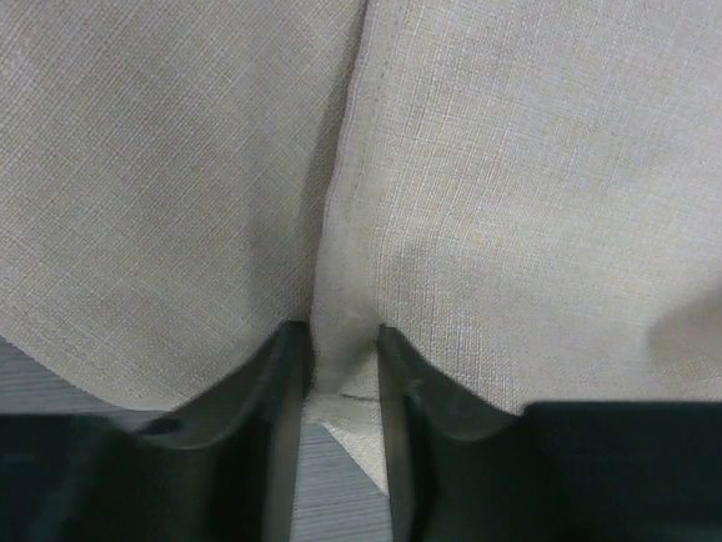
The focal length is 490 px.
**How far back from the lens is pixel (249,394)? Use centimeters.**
Roughly 8.9 cm.

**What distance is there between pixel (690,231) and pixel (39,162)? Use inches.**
Roughly 8.0 in.

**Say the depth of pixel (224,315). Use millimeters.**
Roughly 144 mm.

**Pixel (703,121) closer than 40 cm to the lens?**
Yes.

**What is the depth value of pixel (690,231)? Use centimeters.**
Roughly 17.3 cm.

